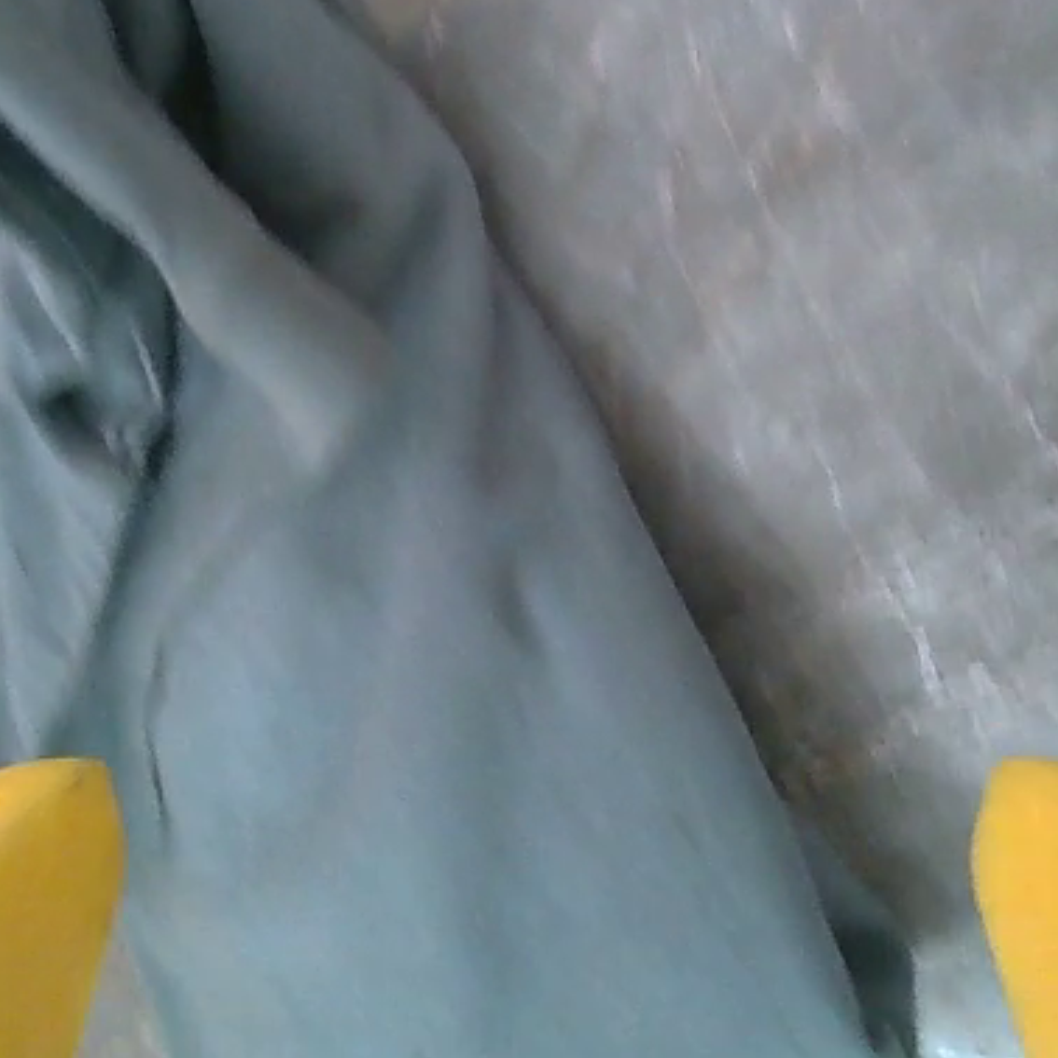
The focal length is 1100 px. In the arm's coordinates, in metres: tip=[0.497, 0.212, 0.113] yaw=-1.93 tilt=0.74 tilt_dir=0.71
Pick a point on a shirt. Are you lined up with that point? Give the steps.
Shirt: at (365, 661)
Going straight down, the gripper lands at: (923, 573)
Offset right in the image ~ -0.080 m
Offset up in the image ~ -0.020 m
Image right, in the arm's axes = (cos(yaw), sin(yaw)) = (cos(-1.93), sin(-1.93)) = (-0.352, -0.936)
Image up, in the arm's axes = (-sin(yaw), cos(yaw)) = (0.936, -0.352)
Move = offset right * image right + offset up * image up = -0.080 * (-0.352, -0.936) + (-0.020) * (0.936, -0.352) = (0.009, 0.082) m
New position = tip + move = (0.497, 0.212) + (0.009, 0.082) = (0.506, 0.294) m
Distance to move = sqrt(0.009**2 + 0.082**2) = 0.082 m
Lined up (within 0.02 m)? 0.082 >= 0.02, so no
